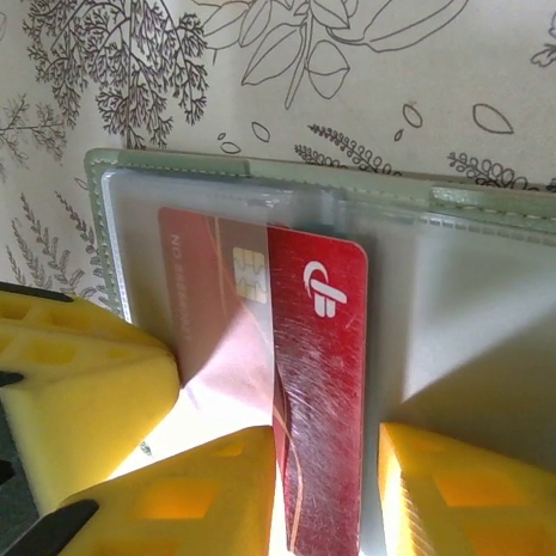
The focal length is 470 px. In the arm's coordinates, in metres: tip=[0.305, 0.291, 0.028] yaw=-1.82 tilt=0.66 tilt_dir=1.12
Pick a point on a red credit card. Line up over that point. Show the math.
Red credit card: pixel (319, 274)
Spot straight below the gripper: (343, 432)
Gap right in the image ≈ -0.004 m
Gap up in the image ≈ 0.035 m
Image right, in the arm's axes = (cos(yaw), sin(yaw)) = (cos(-1.82), sin(-1.82)) = (-0.247, -0.969)
Image up, in the arm's axes = (-sin(yaw), cos(yaw)) = (0.969, -0.247)
Move = gap right × image right + gap up × image up = -0.004 × (-0.247, -0.969) + 0.035 × (0.969, -0.247) = (0.035, -0.005) m
Goal = tip + move = (0.305, 0.291) + (0.035, -0.005) = (0.340, 0.286) m
Length of the move = √(0.035² + (-0.005)²) = 0.035 m
Lined up before moving (within 0.02 m)? 0.035 ≥ 0.02, so no
